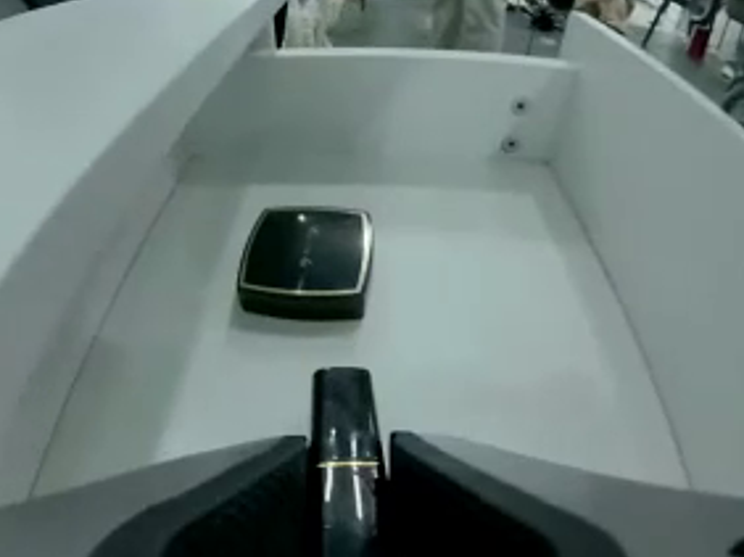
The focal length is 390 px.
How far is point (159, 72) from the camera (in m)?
0.100
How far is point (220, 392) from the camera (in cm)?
16.5
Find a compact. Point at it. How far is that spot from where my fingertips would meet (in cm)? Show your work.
Where the fingertips would meet: at (375, 431), depth ≈ 11.0 cm
Compact: at (304, 257), depth ≈ 19.6 cm
Ahead = object depth − fingertip depth = 19.6 − 11.0 = 8.6 cm
Right of the fingertips ≈ -3.0 cm
Down from the fingertips ≈ -4.9 cm
Total distance = √(ahead² + right² + down²) = √(8.6² + (-3.0)² + (-4.9)²) = 10.3 cm
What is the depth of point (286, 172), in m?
0.279
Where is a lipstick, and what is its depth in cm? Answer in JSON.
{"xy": [349, 510], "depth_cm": 9.9}
